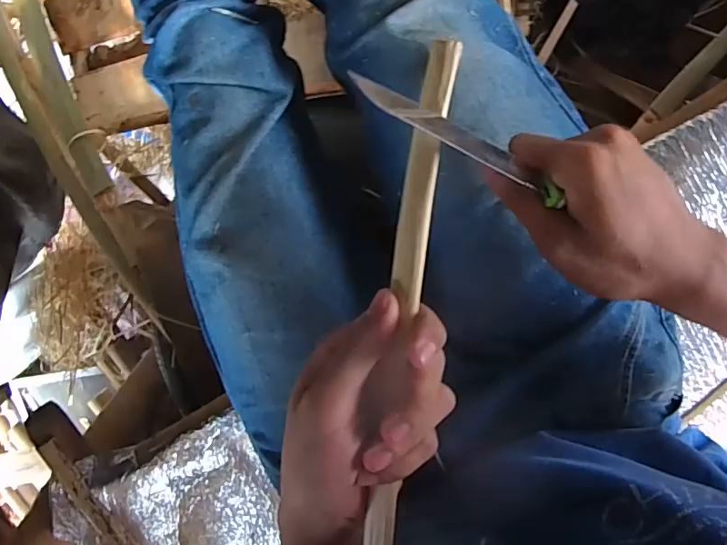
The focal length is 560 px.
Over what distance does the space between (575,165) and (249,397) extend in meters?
0.269

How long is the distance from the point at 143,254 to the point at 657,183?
1.892ft

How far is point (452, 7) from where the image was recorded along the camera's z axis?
34.6cm

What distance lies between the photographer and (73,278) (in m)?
0.877

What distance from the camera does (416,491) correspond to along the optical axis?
0.316 meters

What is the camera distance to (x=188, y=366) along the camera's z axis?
693 mm

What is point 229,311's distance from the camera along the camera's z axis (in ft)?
1.206

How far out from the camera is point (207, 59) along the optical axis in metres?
0.362

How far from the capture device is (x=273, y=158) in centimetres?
37.1

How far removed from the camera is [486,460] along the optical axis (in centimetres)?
29.8

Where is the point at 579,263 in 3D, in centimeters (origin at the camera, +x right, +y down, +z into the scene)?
(9.7, -0.3, 24.1)

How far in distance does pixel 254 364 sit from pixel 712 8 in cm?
86.5

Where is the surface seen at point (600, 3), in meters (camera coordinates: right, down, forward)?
(0.298, -0.347, 0.615)

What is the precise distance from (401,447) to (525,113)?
0.225 meters

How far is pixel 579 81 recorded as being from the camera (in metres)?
0.803

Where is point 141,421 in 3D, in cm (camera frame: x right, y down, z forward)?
(-38.0, 25.5, 86.6)
